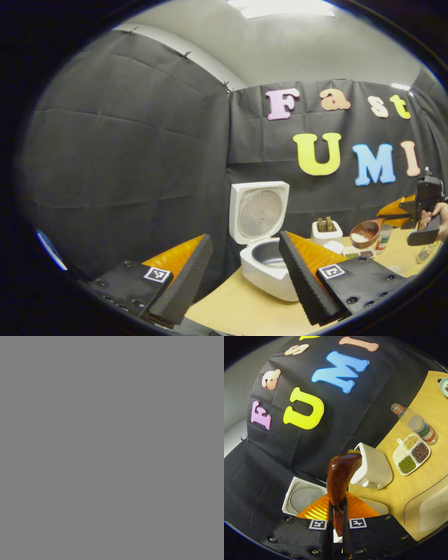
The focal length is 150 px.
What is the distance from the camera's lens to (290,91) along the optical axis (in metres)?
1.052

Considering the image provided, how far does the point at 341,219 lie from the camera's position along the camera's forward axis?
2.378ft

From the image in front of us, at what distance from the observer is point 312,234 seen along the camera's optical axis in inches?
20.94

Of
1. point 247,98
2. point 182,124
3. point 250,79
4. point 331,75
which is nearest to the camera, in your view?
point 182,124

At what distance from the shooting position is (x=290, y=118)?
102.7 cm

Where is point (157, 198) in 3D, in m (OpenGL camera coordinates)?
(-0.354, -0.179, -0.721)

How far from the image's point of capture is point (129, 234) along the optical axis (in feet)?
1.776

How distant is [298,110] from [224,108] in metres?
0.657

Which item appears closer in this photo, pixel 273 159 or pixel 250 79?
pixel 273 159

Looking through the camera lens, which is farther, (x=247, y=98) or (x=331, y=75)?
(x=331, y=75)

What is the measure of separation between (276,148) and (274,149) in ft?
0.064

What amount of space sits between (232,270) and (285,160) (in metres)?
1.200

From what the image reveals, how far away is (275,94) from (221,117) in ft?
1.799

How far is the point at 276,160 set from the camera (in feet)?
3.376

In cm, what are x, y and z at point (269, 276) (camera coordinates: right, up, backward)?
(12.5, -38.1, -32.4)

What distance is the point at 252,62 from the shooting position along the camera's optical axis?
6.914 feet

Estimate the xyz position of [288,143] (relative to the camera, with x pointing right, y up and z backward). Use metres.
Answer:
(0.465, 0.208, -1.004)

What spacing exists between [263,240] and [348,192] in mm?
702

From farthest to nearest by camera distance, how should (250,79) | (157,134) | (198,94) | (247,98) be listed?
(250,79)
(247,98)
(198,94)
(157,134)

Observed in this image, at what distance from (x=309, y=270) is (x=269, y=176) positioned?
1.012 metres

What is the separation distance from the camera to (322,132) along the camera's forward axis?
87.9 centimetres

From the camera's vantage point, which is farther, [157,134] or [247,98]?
[247,98]

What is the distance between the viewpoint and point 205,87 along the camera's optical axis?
1.086m
